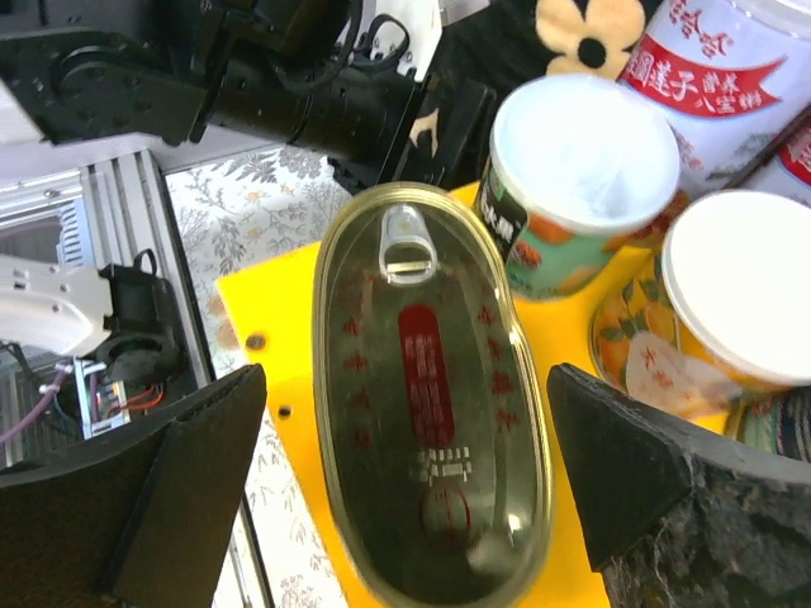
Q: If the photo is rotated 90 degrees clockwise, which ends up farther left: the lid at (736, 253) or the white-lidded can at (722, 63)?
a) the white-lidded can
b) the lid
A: b)
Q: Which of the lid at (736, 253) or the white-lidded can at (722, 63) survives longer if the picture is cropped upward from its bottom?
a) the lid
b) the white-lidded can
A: b)
